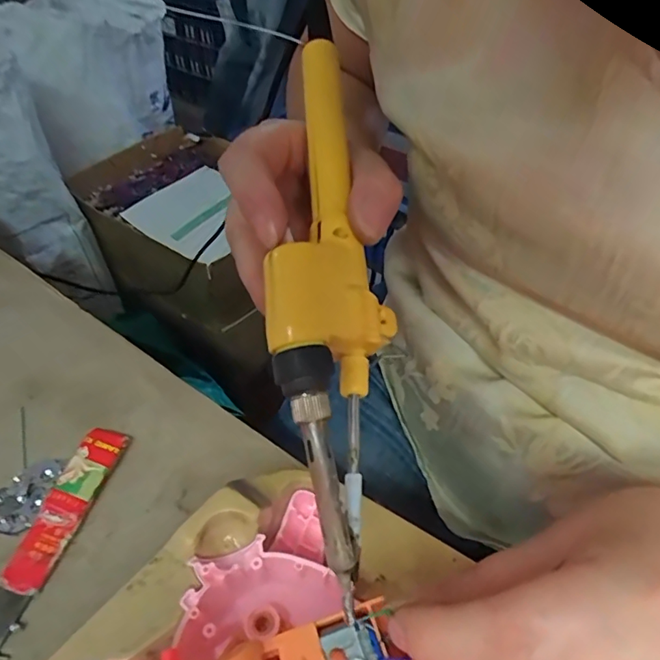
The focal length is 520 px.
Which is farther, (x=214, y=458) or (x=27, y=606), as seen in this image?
(x=214, y=458)

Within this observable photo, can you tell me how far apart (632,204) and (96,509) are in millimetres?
274

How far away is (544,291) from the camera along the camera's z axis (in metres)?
0.238

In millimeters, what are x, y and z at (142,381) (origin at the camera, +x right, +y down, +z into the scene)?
(-115, 31, 318)

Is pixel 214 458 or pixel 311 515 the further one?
pixel 214 458

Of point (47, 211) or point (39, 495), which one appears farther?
point (47, 211)

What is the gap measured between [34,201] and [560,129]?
2.262 feet

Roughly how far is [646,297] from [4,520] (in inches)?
12.11

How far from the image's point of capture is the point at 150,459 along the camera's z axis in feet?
0.932

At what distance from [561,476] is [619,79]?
192 millimetres

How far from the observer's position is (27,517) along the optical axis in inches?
10.12

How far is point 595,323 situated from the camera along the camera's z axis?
0.229 m

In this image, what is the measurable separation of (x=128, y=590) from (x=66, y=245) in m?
0.671

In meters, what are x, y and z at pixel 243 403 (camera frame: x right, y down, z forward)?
(-0.142, 0.120, 0.850)

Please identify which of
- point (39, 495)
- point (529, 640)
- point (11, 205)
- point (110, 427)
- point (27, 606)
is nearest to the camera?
point (529, 640)

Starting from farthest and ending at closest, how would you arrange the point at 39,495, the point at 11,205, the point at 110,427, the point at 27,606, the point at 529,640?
the point at 11,205
the point at 110,427
the point at 39,495
the point at 27,606
the point at 529,640

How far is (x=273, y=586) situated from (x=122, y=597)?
0.057m

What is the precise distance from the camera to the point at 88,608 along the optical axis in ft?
0.764

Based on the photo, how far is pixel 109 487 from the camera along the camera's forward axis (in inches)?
10.61

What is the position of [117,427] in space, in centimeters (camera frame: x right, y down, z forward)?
(-12.1, 5.5, 29.4)

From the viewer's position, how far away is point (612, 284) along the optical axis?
202mm

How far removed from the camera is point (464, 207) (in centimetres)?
23.5

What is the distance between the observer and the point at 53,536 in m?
0.249
